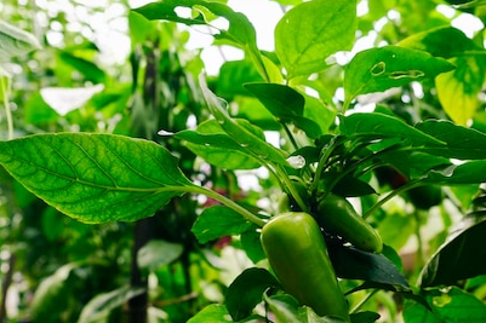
How much depth separates the green leaf at <95, 174> from the surface at <0, 48>?
About 15.8 centimetres.
Find the distance between the green pepper at <303, 263> and the surface at <0, 48>.
approx 37.8 centimetres
At what distance from the camera does the leaf with holes at <389, 69> appear?
Looks like 44.4 centimetres.
Range to the green pepper at <303, 263>?
Roughly 39.0 centimetres.
please estimate depth for the surface at <55, 180>
41.9 centimetres or so.
